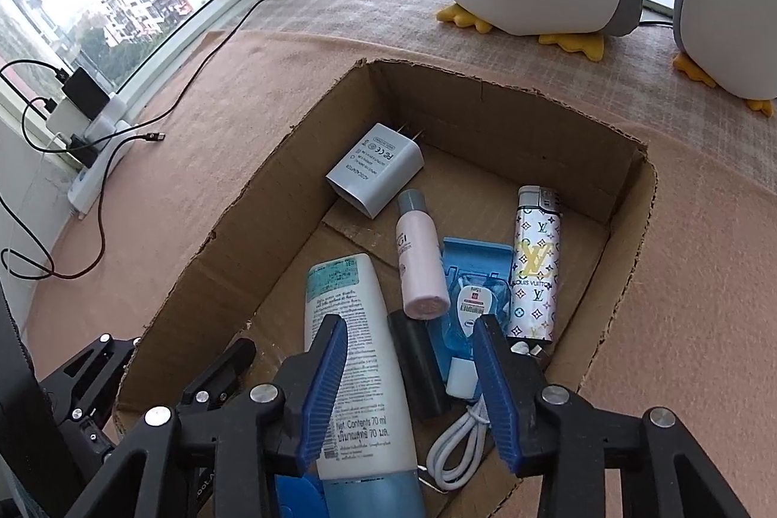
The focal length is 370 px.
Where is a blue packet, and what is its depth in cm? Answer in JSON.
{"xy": [476, 293], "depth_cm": 15.7}
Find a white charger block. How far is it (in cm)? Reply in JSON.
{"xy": [375, 171], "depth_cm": 19.9}
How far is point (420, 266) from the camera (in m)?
0.161
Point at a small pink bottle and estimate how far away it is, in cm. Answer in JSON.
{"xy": [418, 270], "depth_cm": 16.1}
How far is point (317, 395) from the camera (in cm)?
8.1
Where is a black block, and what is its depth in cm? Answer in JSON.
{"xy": [418, 363], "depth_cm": 15.5}
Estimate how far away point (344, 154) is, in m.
0.217
